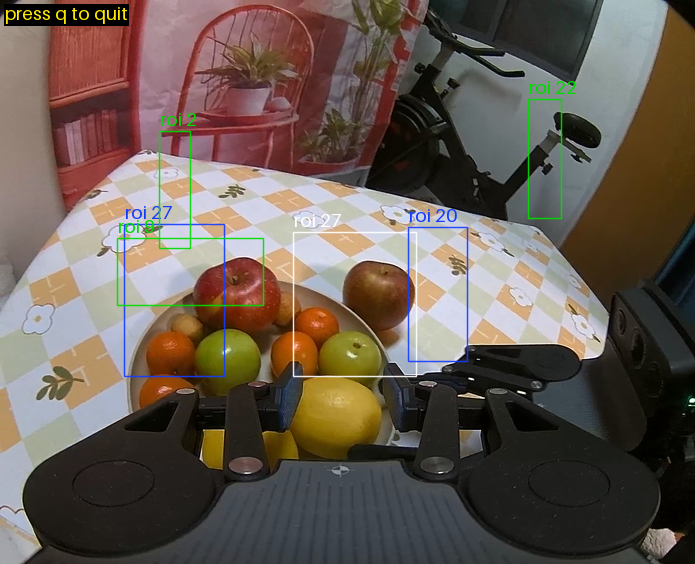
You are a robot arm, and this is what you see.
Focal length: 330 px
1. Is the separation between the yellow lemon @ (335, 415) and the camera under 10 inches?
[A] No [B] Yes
[B]
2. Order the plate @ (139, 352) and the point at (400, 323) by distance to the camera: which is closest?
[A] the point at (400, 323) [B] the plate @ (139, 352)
[B]
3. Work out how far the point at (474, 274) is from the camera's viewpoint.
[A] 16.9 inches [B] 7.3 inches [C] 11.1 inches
[A]
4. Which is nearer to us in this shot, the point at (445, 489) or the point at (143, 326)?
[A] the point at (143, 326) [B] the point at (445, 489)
[B]
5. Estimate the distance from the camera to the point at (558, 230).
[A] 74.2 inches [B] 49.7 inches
[B]
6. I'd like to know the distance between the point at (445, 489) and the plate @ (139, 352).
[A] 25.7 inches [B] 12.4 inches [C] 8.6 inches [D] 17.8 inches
[C]
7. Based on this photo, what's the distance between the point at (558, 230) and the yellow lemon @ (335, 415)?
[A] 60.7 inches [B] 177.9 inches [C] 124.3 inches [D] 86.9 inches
[A]
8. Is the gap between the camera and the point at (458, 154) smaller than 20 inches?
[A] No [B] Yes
[A]
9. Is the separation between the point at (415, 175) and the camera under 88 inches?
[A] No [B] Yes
[B]
